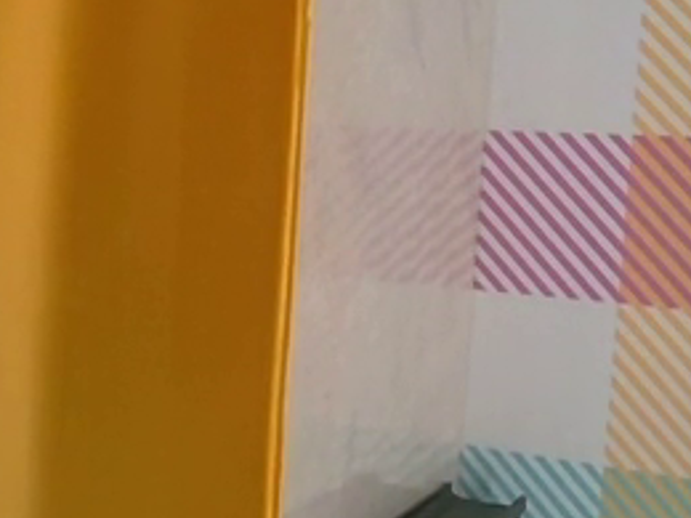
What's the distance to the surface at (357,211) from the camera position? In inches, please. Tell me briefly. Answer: The surface at (357,211) appears at a camera distance of 16.0 inches.
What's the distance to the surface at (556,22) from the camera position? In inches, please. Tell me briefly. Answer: The surface at (556,22) appears at a camera distance of 22.2 inches.
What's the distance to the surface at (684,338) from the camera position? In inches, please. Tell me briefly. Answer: The surface at (684,338) appears at a camera distance of 21.8 inches.
